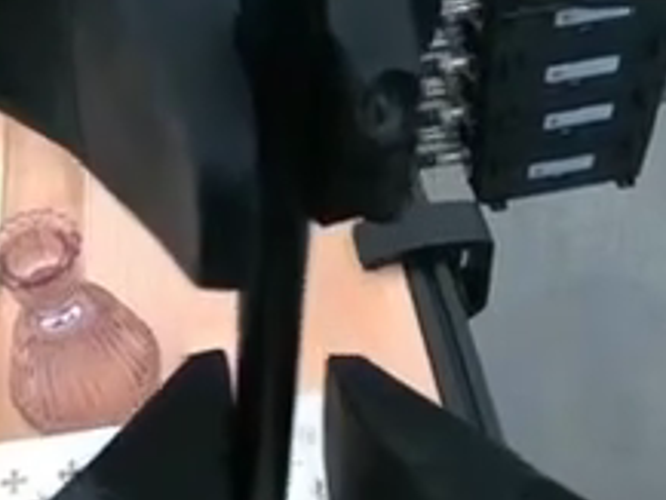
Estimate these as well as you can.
**What's the 3D distance the spot at (10, 16) to the spot at (471, 41)?**
54.9cm.

**Does the spot at (320, 50) lie farther from the camera than the spot at (471, 41)? Yes or no?**
No.

**I need to know which is nearer the camera, the spot at (93, 243) or the spot at (354, 154).**
The spot at (354, 154).

**Let me know the depth of the spot at (210, 133).**
7.6cm.

